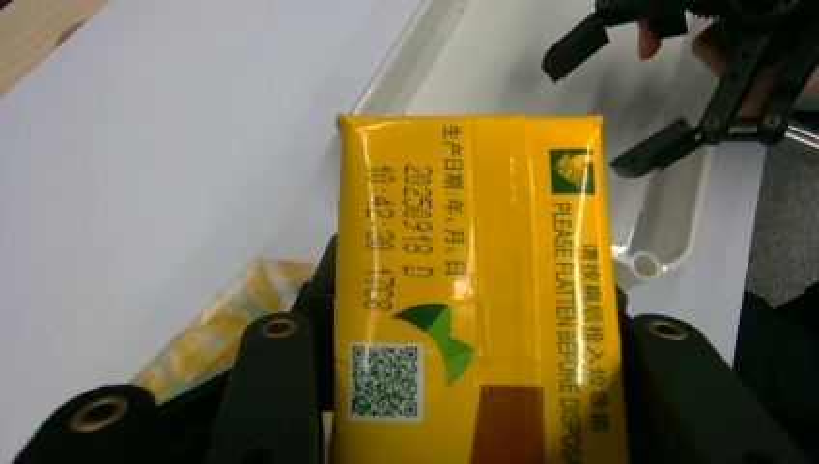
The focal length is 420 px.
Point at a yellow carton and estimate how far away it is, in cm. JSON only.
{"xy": [480, 381], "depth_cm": 6.8}
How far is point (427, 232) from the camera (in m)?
0.07
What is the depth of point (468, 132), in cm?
7.4
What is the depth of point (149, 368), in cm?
22.4
